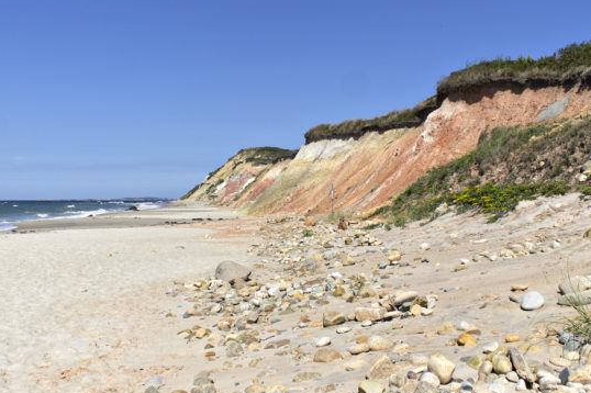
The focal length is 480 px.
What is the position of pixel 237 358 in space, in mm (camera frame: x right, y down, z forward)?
(-742, 2080, 6407)

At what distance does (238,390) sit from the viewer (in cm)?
533

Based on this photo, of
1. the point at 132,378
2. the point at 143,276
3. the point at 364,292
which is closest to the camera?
the point at 132,378

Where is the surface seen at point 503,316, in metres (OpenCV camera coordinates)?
(2.38, 1.37, 5.62)

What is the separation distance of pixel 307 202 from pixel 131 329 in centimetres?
3061

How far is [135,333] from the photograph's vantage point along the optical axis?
804cm

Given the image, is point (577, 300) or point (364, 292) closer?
point (577, 300)

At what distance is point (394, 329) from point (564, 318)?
1.96m

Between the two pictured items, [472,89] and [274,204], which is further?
[274,204]

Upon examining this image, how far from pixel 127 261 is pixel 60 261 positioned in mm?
2136

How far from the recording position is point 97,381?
6029mm

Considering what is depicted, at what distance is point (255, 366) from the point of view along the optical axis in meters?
5.99

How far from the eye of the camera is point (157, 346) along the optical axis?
7.31 meters

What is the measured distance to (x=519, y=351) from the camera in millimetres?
4318

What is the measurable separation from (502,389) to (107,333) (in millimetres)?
6266

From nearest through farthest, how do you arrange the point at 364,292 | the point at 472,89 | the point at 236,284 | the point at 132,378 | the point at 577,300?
1. the point at 577,300
2. the point at 132,378
3. the point at 364,292
4. the point at 236,284
5. the point at 472,89

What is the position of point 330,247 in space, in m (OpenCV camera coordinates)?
(1.06, 1.54, 14.91)

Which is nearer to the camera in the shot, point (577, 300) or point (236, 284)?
point (577, 300)

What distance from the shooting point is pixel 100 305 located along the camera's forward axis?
9879mm

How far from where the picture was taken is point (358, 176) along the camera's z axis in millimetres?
33314

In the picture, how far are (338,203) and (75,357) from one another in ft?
80.6

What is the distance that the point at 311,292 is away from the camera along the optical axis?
9189mm

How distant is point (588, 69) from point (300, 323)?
752 inches
